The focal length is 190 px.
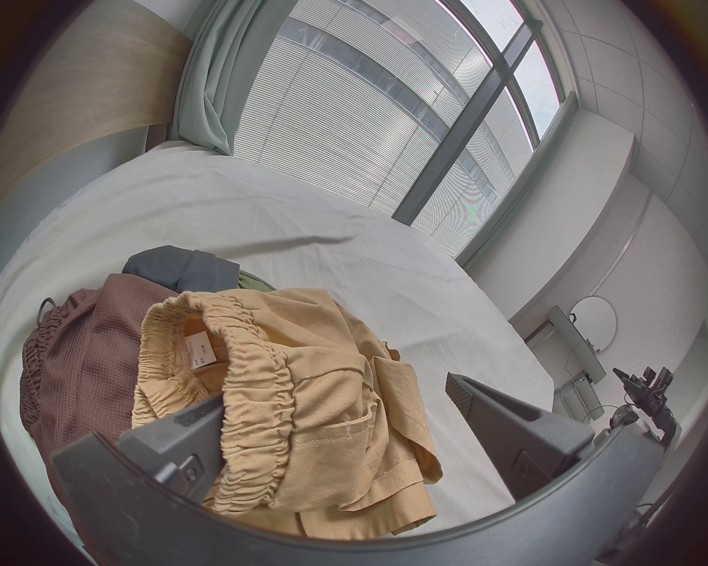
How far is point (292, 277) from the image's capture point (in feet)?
1.105

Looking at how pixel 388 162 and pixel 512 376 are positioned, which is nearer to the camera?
pixel 512 376

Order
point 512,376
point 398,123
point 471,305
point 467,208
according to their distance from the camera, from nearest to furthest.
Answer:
point 512,376, point 471,305, point 398,123, point 467,208

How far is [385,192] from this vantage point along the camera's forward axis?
1281 millimetres

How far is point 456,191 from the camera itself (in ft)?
4.557

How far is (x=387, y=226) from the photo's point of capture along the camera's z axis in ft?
3.295

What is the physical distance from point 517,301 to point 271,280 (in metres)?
2.196

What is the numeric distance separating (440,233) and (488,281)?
802mm

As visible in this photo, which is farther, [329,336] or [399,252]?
[399,252]

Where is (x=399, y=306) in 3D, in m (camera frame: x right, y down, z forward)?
(0.111, 0.055, 0.450)

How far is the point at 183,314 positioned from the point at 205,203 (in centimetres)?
36.6

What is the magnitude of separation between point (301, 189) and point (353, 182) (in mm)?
490

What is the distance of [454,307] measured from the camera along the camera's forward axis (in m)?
0.639

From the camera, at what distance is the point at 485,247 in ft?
5.917

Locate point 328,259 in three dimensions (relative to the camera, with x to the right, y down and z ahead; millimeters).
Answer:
(-57, -57, 444)

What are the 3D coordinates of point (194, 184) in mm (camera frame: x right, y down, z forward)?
(-421, -264, 380)

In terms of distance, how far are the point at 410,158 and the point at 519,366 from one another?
1.365 metres

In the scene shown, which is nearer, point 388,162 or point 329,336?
point 329,336

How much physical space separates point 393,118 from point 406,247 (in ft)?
2.708

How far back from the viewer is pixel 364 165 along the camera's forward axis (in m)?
1.084

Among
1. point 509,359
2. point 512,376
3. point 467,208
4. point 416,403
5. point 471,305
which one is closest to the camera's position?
point 416,403

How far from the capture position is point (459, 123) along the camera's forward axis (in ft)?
3.392

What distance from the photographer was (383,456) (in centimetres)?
13.8
